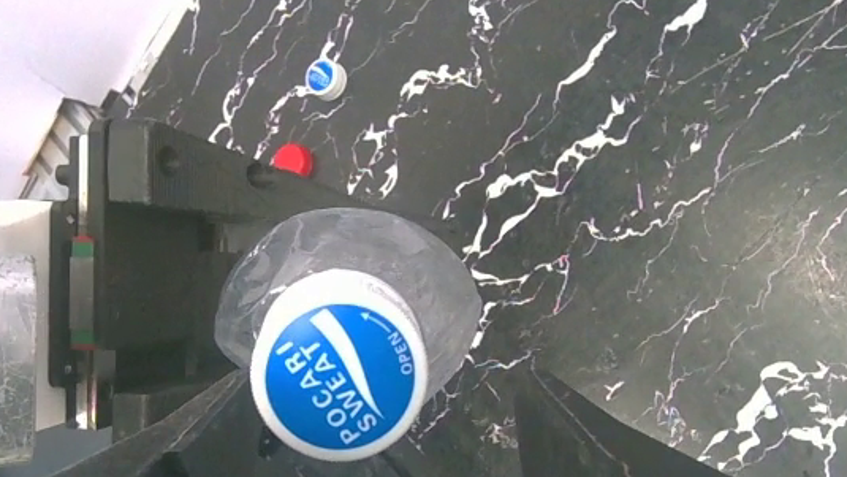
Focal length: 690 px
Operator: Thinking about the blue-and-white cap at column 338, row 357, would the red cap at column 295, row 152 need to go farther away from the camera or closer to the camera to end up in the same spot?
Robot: closer
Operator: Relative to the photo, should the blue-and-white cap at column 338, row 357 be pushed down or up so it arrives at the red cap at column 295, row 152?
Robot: up
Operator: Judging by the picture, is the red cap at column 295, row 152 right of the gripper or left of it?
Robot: left
